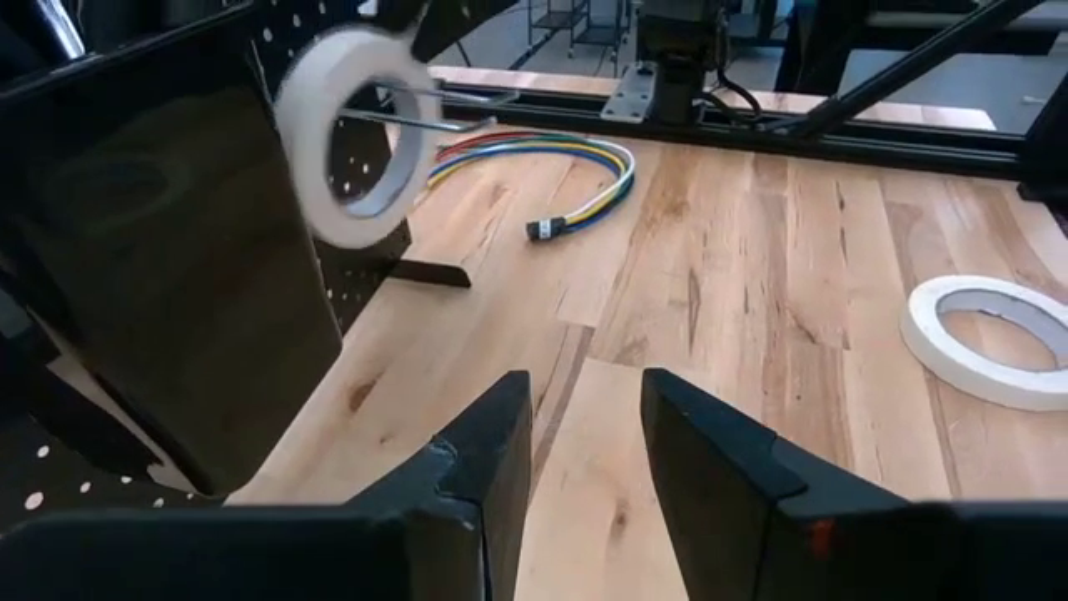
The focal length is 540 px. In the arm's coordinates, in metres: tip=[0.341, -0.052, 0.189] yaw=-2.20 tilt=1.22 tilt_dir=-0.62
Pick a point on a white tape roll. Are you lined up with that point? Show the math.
White tape roll: at (1022, 389)
Where the gripper would land, going straight down: below the picture
Gap right in the picture ≈ 0.287 m
Gap up in the picture ≈ 0.152 m
Picture right, in the arm's axes = (cos(yaw), sin(yaw)) = (cos(-2.20), sin(-2.20)) = (-0.589, -0.808)
Picture up, in the arm's axes = (-sin(yaw), cos(yaw)) = (0.808, -0.589)
Move = gap right * picture right + gap up * picture up = 0.287 * (-0.589, -0.808) + 0.152 * (0.808, -0.589) = (-0.046, -0.321) m
Goal = tip + move = (0.341, -0.052) + (-0.046, -0.321) = (0.295, -0.373) m
Distance to move = sqrt((-0.046)^2 + (-0.321)^2) = 0.324 m
Lined up (within 0.02 m)? 0.324 >= 0.02, so no
